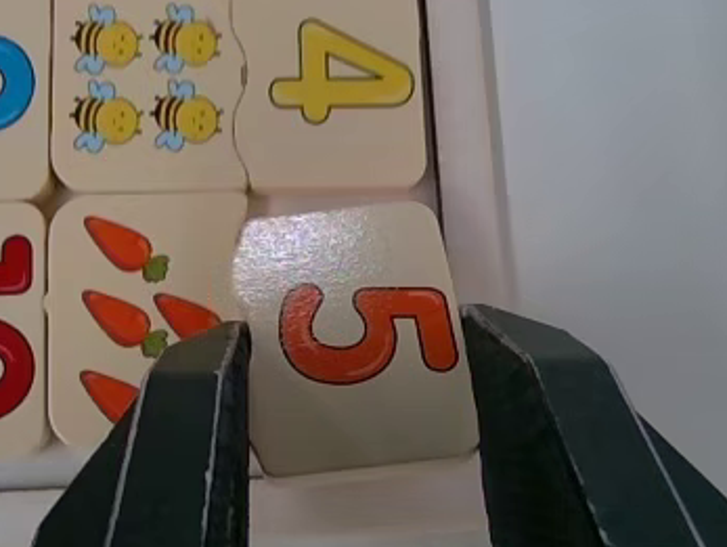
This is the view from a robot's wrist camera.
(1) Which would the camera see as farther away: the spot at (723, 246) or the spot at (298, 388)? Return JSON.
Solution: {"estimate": "spot at (723, 246)"}
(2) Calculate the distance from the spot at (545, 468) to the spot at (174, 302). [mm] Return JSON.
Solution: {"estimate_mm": 59}
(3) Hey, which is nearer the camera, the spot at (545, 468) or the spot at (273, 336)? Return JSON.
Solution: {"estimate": "spot at (545, 468)"}
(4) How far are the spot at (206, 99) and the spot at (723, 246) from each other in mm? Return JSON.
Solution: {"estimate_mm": 80}
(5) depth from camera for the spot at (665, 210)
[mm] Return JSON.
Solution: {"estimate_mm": 127}
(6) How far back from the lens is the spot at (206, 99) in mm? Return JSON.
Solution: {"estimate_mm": 117}
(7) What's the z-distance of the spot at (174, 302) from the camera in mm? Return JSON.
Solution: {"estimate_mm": 112}
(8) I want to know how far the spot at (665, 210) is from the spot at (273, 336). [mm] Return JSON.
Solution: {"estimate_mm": 65}
